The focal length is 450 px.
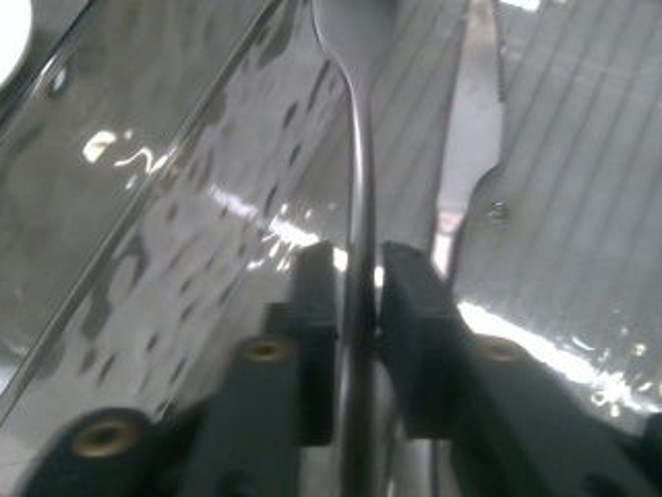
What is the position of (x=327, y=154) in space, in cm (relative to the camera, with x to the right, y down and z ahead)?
(-0.1, -3.8, 18.1)

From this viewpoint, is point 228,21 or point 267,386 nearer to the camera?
point 267,386

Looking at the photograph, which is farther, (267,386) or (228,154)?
(228,154)

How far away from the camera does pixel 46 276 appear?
0.140 metres

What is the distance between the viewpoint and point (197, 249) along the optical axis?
5.12 inches

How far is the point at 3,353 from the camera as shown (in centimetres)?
13.8

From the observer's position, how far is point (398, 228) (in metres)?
0.170

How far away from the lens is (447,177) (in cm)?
17.3

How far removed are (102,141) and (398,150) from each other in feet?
0.349

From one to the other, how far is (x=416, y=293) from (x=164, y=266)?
0.070m

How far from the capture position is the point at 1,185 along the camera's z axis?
0.369ft

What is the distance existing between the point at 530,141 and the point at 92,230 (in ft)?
0.538

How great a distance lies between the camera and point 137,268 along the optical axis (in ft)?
0.352

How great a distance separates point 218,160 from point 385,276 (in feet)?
0.192

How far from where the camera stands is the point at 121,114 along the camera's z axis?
14.0 cm

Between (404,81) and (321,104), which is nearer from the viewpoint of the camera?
(321,104)

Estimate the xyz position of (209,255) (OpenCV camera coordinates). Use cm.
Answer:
(-3.8, 0.2, 13.9)

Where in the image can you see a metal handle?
[360,156]
